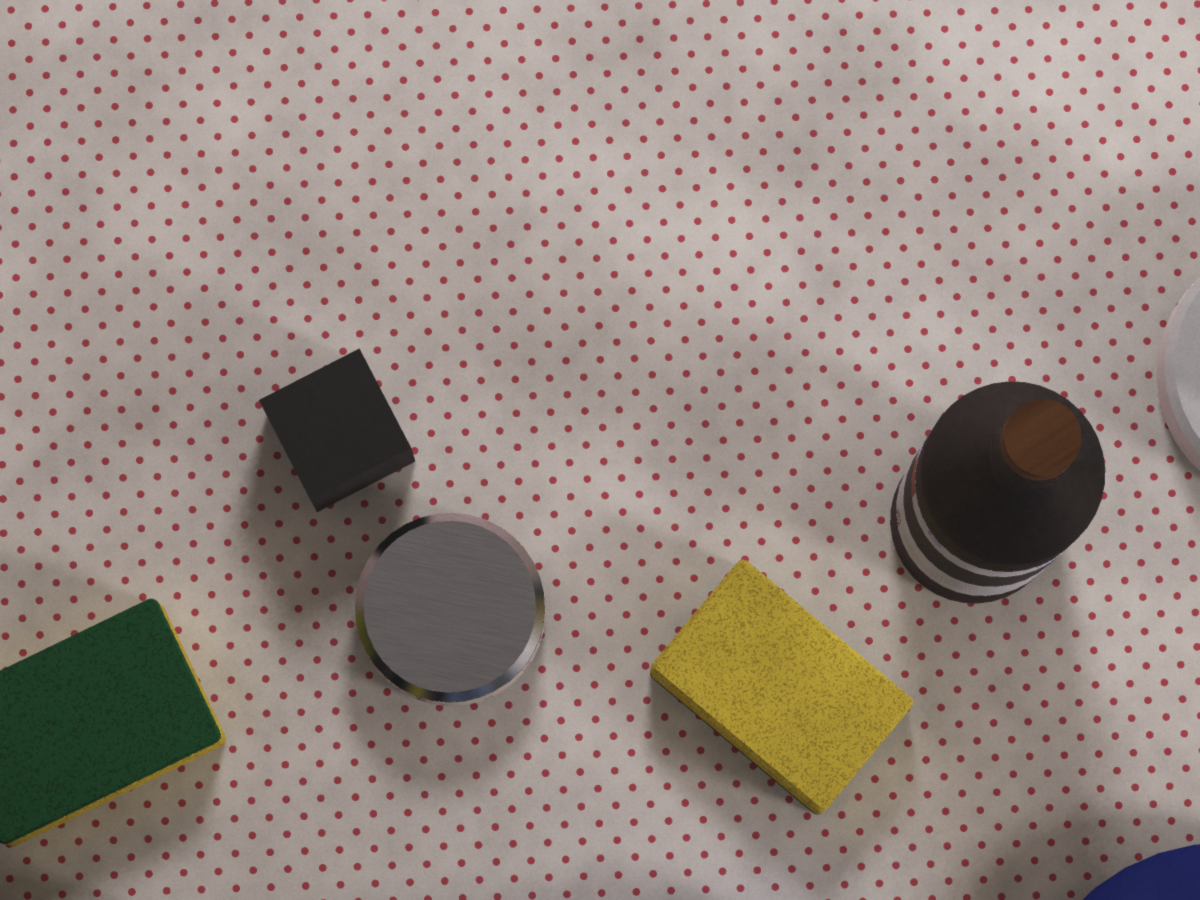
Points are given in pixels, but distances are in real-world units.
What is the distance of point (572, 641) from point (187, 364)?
217 millimetres

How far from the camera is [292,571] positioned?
1984 millimetres

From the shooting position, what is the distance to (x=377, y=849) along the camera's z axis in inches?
77.50

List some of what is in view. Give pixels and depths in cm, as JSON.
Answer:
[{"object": "bottle", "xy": [997, 492], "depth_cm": 175.6}, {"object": "sponge", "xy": [97, 720], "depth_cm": 194.0}]

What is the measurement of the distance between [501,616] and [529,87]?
0.822 feet

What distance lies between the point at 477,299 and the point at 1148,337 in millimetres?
308

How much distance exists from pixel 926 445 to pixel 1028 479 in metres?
0.100

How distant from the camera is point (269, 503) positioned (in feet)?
6.521

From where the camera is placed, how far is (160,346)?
1.996 metres

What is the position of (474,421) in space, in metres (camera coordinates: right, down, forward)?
(-0.057, -0.013, 1.993)

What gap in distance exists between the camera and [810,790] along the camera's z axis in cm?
193.8

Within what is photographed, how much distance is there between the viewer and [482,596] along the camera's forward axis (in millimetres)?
1948

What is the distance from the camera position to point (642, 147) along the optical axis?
200.9 cm

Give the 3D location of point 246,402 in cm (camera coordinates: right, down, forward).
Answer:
(-16.2, -2.2, 199.3)

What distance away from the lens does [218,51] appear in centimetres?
201.3
